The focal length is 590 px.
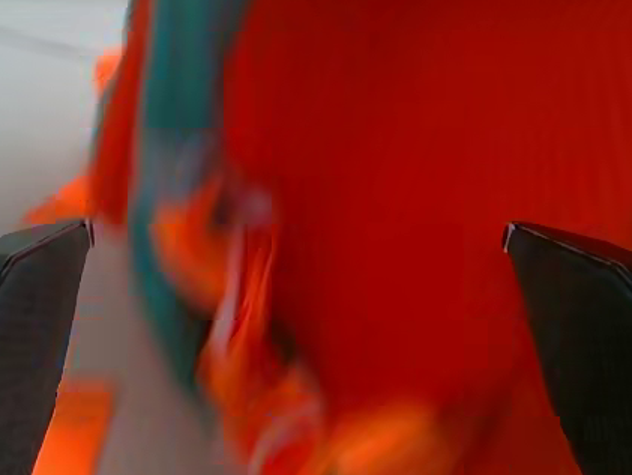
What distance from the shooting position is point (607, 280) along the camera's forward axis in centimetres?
7.7

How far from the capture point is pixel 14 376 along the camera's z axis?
0.07 meters

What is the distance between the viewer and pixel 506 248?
0.334 feet

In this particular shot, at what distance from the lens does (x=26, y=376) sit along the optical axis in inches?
2.87

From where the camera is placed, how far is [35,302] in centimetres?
7.6

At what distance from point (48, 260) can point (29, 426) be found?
2.2cm

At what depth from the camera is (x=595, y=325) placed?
80mm

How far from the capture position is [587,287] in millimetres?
81

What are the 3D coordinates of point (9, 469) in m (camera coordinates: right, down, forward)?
(-0.037, 0.028, 0.069)

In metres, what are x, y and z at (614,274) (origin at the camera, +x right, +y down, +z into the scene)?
(0.037, 0.004, 0.076)

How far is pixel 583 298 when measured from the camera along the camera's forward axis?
0.08 metres

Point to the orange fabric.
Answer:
(439, 127)
